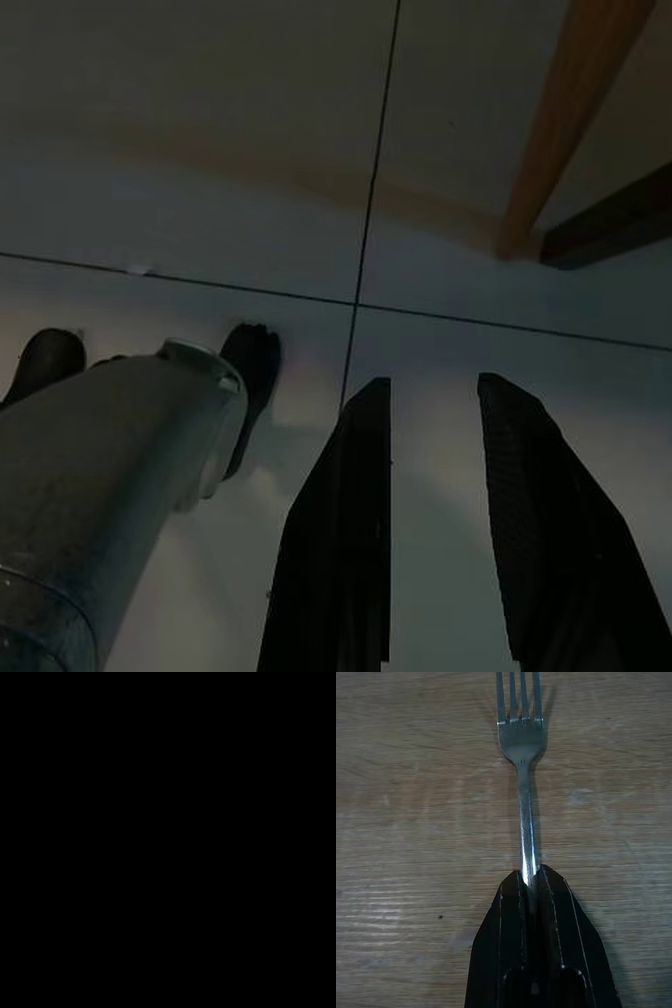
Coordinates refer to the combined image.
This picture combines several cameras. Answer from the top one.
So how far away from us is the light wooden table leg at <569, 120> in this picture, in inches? ~17.0 in
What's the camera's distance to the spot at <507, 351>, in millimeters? ~677 mm
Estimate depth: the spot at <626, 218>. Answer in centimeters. ~50.0 cm
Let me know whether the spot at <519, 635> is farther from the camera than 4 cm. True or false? true
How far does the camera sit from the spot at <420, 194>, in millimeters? ~696 mm
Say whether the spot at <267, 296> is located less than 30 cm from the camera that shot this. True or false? false
